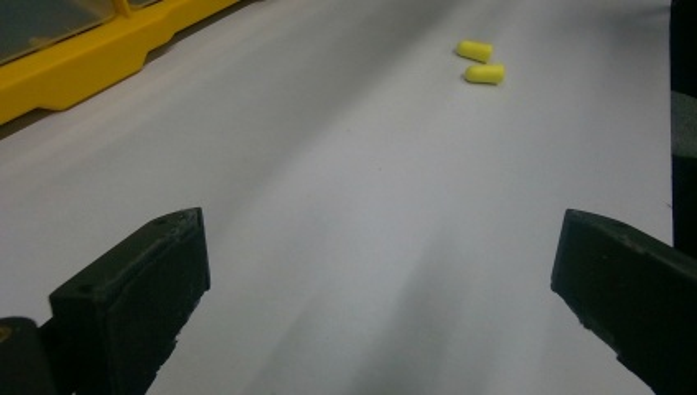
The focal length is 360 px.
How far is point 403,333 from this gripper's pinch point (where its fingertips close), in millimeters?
52

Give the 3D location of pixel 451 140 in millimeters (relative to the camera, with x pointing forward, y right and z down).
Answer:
(206, 59, -33)

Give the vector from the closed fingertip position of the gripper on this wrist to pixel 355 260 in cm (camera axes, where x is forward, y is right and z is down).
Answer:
(4.0, -0.6, 2.0)

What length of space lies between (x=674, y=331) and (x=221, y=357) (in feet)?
0.409

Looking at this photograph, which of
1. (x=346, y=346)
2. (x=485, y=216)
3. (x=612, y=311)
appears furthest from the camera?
(x=485, y=216)

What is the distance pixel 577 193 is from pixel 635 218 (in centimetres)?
3.0

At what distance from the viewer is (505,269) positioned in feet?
0.521

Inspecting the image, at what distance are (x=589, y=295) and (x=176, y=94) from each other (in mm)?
214

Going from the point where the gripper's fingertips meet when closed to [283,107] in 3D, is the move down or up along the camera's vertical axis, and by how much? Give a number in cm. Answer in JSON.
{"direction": "up", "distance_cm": 6.0}

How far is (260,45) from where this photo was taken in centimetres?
24.4

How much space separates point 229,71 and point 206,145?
6.5 cm

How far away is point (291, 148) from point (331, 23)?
13.7cm

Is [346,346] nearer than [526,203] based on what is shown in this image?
Yes

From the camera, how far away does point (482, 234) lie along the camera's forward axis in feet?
0.554

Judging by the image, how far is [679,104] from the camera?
256 millimetres

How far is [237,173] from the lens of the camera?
0.175 metres

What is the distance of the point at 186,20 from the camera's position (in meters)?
0.229

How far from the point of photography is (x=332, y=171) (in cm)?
18.2

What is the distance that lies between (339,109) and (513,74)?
135 millimetres

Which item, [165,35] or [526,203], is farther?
[165,35]

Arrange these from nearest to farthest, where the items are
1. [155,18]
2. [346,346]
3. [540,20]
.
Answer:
[346,346] → [155,18] → [540,20]

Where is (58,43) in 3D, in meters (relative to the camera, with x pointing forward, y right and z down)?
(0.182, -0.149, -0.079)

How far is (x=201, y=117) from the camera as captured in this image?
7.72 inches

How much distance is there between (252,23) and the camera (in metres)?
0.259

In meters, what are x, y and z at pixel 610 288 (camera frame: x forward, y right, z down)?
(0.076, 0.056, 0.019)

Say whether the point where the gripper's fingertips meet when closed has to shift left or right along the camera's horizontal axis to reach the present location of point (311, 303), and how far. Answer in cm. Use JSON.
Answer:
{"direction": "left", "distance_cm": 2.4}

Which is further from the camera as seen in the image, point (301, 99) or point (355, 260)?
point (301, 99)
